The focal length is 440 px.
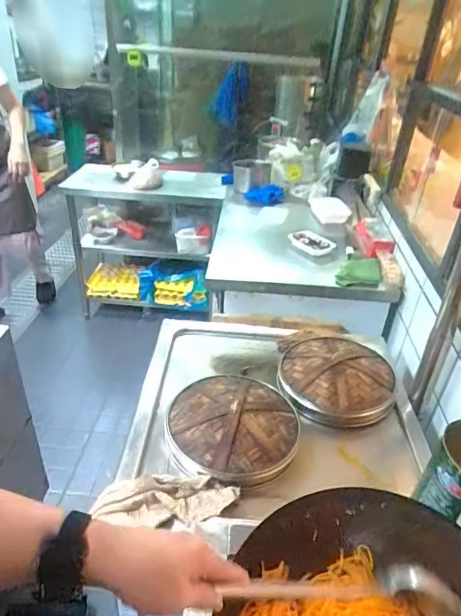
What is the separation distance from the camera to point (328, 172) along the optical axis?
6.874 ft

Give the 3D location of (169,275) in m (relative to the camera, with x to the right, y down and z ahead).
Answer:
(-0.310, -0.167, 2.270)

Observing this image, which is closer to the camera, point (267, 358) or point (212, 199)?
point (267, 358)

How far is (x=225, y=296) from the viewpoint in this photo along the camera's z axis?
141.4cm

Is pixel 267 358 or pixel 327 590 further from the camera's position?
pixel 267 358

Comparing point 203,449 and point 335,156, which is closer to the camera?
point 203,449

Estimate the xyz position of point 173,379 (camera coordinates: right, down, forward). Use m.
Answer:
(-0.159, 0.199, 1.246)

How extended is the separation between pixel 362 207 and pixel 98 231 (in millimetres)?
1272

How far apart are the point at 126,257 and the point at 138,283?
16.0 centimetres

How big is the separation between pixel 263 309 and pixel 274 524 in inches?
34.44

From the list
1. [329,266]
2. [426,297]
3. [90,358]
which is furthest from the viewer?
[90,358]

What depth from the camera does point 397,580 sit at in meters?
0.544

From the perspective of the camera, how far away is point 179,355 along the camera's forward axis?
1.255m

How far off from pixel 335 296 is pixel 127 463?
0.818 meters

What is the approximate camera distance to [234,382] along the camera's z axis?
102.4 centimetres

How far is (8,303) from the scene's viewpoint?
7.709 ft

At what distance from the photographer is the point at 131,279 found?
2325mm

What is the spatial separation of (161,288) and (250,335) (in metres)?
1.149

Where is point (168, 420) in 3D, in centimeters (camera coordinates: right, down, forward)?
(-12.9, 23.5, 92.7)

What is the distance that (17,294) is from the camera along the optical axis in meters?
2.326

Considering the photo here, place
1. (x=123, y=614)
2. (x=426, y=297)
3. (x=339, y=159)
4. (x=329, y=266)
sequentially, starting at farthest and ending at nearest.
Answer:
(x=339, y=159) → (x=329, y=266) → (x=426, y=297) → (x=123, y=614)

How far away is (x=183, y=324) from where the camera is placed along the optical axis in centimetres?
125.7

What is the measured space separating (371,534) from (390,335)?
2.800 feet
